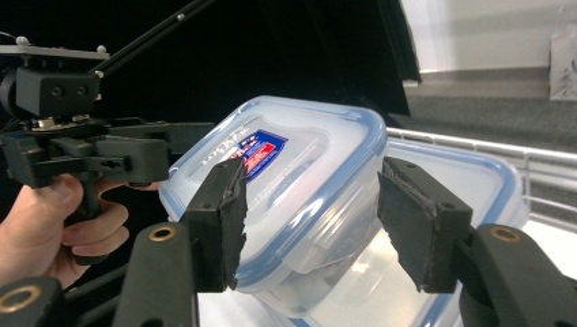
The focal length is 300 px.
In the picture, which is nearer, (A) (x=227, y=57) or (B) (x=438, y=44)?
(A) (x=227, y=57)

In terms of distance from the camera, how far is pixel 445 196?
0.07 metres

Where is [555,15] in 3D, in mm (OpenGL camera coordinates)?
(1090, 603, -1196)

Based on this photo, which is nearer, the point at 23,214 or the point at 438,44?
the point at 23,214

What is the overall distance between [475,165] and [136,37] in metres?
1.18

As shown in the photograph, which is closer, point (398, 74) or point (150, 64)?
point (150, 64)

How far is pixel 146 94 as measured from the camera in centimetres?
108.0

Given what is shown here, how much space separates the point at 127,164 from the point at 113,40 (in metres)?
1.07

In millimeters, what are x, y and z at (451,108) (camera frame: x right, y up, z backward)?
(873, 298, -1565)

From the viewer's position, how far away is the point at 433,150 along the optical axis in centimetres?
16.7

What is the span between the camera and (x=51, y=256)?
0.20m

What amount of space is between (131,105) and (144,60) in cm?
16.8

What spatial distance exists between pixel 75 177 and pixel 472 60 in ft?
6.08

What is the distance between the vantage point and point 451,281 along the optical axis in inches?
2.92

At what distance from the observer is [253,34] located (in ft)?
4.12

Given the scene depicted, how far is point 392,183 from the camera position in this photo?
0.09 m

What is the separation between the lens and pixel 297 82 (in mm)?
1445

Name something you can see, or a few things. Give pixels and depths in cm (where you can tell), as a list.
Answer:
- large container (476,184): 14.0 cm
- small container (286,177)
- wire basket rail (476,146)
